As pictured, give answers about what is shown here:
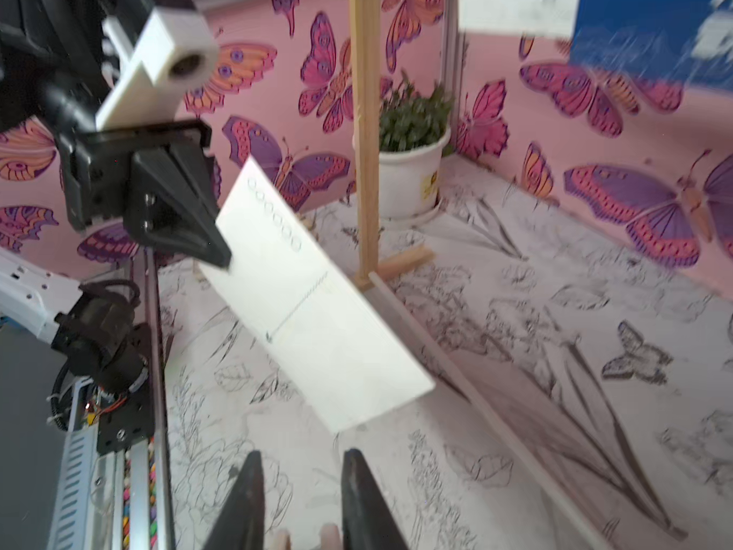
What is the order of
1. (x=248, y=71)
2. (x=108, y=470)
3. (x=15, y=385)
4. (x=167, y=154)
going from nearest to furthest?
(x=167, y=154), (x=108, y=470), (x=15, y=385), (x=248, y=71)

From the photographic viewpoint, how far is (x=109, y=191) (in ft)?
0.662

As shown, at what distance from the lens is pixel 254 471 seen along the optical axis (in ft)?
0.271

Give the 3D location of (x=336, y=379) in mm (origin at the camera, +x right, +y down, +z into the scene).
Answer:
(-19, 58, 217)

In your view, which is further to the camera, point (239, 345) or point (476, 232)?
point (476, 232)

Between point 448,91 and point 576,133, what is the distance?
0.291 meters

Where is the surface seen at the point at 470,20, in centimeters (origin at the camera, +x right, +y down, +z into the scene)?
(7.5, -17.7, 28.3)

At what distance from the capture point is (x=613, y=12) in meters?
0.193

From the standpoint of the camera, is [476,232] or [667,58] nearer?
[667,58]

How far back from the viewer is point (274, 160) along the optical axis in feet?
2.433

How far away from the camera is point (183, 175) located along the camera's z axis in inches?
8.43

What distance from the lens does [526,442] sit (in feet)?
1.386

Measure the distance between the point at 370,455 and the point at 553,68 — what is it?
2.091ft

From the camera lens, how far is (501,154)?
81.2 centimetres

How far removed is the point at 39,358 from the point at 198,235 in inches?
21.57

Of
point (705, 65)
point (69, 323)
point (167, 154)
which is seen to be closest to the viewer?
point (705, 65)

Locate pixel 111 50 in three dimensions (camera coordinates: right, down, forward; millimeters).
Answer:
(-168, -139, 210)

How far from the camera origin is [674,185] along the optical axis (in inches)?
22.65

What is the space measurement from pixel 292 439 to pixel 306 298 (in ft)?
0.939

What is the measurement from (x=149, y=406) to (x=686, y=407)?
0.622 m

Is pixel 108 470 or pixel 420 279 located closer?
pixel 108 470

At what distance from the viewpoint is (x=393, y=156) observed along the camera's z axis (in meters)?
0.609
